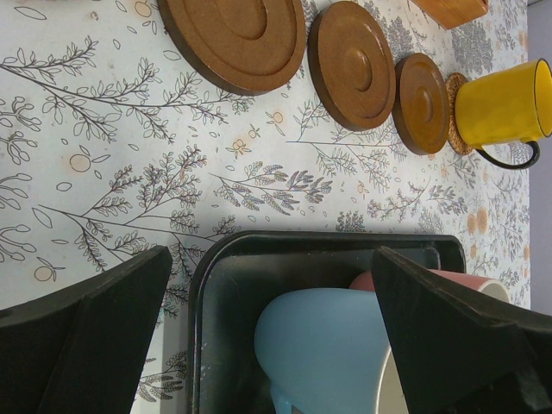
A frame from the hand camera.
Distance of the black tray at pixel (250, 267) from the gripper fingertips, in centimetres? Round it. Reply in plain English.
Straight-line range from the fingertips to the black tray at pixel (250, 267): 8 cm.

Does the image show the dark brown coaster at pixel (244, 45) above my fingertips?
Yes.

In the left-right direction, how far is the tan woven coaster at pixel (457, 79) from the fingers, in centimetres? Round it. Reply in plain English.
The left/right gap between the gripper fingers and the tan woven coaster at pixel (457, 79) measures 24 cm to the right.

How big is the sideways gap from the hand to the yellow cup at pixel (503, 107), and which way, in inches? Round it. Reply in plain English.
The left/right displacement of the yellow cup at pixel (503, 107) relative to the tool tip is 10 in to the right.

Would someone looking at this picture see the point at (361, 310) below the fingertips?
Yes.

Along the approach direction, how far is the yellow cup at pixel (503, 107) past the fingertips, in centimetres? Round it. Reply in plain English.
Looking down the gripper's axis, the fingertips are behind the yellow cup at pixel (503, 107) by 24 cm.

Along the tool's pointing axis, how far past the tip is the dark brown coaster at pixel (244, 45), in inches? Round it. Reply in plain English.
The approach-axis offset between the TCP and the dark brown coaster at pixel (244, 45) is 5 in.

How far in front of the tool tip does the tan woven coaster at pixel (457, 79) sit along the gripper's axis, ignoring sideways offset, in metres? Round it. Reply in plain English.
Along where the gripper points, the separation between its tips and the tan woven coaster at pixel (457, 79) is 0.32 m.

